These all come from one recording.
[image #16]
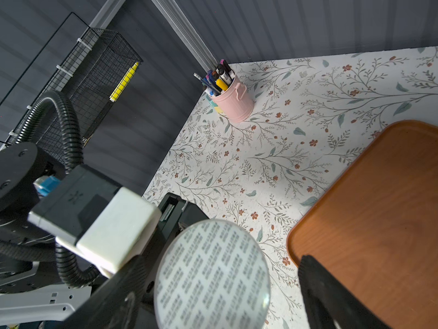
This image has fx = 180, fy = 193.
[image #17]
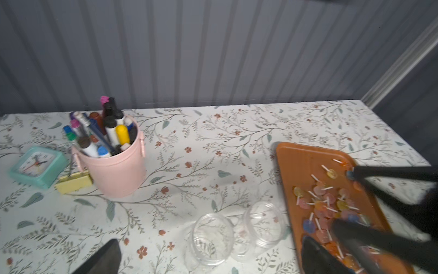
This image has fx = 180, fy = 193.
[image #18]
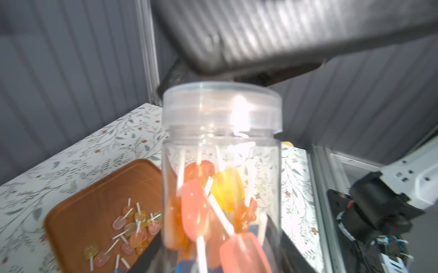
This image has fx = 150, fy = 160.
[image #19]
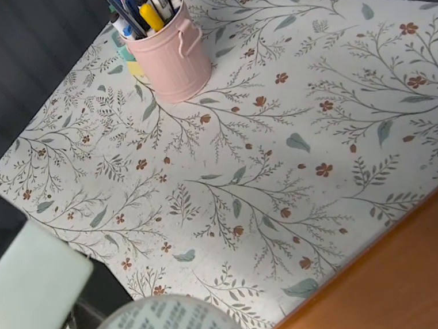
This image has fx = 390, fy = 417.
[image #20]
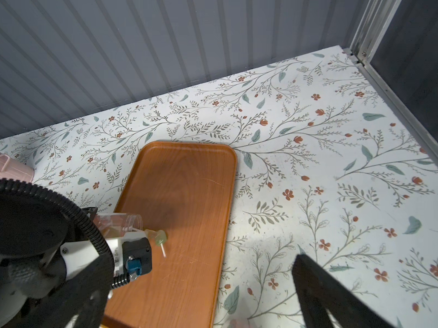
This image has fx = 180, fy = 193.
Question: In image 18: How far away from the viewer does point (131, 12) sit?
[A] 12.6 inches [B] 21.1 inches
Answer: [B]

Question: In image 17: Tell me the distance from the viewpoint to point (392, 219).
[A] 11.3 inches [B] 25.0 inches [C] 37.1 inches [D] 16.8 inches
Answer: [D]

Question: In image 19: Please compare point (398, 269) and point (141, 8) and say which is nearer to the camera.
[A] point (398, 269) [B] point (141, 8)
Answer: [A]

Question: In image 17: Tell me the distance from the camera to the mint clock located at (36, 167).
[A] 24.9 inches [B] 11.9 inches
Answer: [B]

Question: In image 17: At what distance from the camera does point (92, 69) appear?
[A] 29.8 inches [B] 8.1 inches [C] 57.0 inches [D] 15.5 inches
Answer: [D]

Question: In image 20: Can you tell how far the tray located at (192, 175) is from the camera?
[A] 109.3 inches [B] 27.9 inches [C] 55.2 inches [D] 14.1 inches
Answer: [D]

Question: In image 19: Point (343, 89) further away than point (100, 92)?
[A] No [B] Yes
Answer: [A]

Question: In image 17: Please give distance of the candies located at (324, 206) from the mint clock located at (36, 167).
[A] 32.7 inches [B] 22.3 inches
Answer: [B]

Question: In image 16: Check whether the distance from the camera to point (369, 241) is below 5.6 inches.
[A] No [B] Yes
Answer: [A]

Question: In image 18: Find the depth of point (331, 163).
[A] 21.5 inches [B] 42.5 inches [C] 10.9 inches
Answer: [A]

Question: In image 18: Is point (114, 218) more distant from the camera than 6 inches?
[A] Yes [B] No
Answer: [A]

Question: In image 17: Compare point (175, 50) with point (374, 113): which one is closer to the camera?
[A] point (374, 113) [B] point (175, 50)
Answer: [B]

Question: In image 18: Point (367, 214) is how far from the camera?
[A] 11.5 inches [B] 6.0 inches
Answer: [A]

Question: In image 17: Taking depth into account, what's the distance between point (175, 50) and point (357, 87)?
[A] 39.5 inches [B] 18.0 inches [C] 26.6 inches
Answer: [C]

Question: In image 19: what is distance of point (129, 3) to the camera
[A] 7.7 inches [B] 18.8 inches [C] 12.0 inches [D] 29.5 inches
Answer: [B]

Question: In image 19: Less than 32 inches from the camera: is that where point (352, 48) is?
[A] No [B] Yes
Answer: [B]

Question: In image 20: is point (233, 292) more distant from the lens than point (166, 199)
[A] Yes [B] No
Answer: [B]

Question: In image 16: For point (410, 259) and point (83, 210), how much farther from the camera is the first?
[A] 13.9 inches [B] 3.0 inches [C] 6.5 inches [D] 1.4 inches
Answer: [C]

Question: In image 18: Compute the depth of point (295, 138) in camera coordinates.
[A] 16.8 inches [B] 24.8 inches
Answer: [B]

